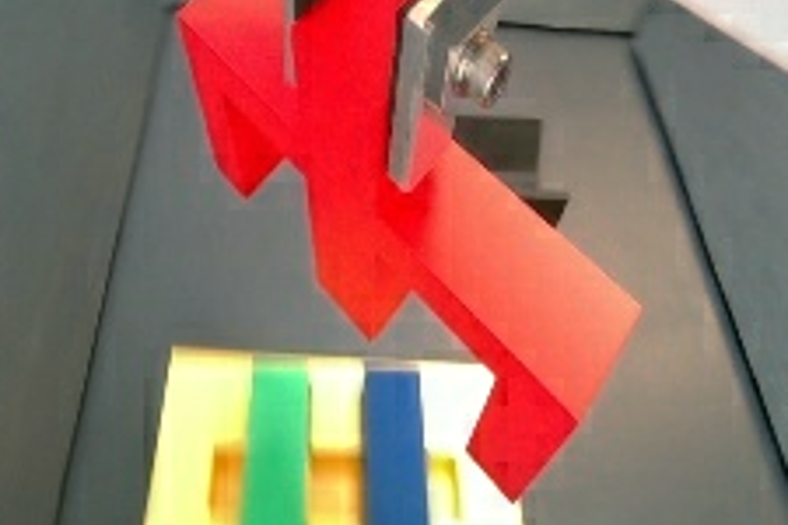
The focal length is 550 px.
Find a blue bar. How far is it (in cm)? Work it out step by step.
Position in the image: (397, 516)
Endpoints: (364, 515), (424, 513)
Size in pixels = sqrt((424 - 364)^2 + (515 - 513)^2) = 60 px
Physical size ≈ 3.4 cm
Depth = focal length * physical size / size in pixels = 550 * 3.4 / 60 = 31.2 cm
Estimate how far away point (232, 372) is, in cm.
37.7
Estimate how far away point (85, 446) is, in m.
0.40
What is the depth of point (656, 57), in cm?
60.6
